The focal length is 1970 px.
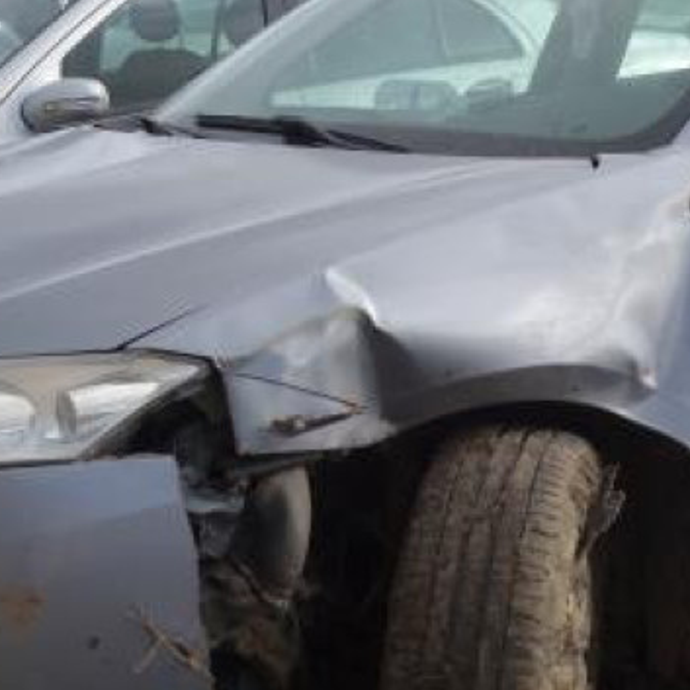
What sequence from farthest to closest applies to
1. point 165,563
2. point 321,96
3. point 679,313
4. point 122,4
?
point 122,4 > point 321,96 > point 679,313 > point 165,563

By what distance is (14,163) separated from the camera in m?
3.68

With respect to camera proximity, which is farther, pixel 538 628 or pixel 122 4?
pixel 122 4

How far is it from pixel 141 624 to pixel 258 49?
195cm

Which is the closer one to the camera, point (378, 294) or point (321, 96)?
point (378, 294)

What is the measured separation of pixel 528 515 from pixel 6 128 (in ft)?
12.1

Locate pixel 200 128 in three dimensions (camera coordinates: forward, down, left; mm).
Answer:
(3850, -415, 276)

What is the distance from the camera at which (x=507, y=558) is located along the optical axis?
9.16ft

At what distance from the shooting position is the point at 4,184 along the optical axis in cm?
346

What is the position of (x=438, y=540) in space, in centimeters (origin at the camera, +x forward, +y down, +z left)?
(282, 28, -13)

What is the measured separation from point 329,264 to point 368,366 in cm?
16

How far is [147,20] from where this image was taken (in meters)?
6.73

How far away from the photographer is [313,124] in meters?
3.67

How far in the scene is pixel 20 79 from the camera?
20.6 ft

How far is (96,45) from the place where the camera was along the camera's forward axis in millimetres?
6530

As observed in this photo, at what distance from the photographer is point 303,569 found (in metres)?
2.88

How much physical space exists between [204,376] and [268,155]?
90 centimetres

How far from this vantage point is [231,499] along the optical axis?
2677 mm

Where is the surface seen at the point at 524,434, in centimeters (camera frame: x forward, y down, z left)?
(293, 13, -27)

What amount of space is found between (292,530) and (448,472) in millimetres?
266

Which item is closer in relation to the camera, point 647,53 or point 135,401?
point 135,401

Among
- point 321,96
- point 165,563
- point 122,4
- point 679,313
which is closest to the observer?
point 165,563

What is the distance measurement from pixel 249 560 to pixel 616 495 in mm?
621
